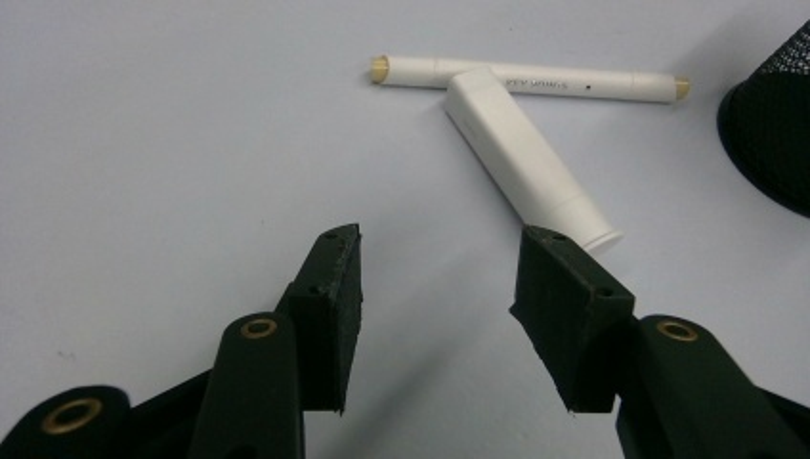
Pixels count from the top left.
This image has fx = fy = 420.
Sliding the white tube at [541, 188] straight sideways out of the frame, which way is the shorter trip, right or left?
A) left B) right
B) right
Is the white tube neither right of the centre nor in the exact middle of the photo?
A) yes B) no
B) no
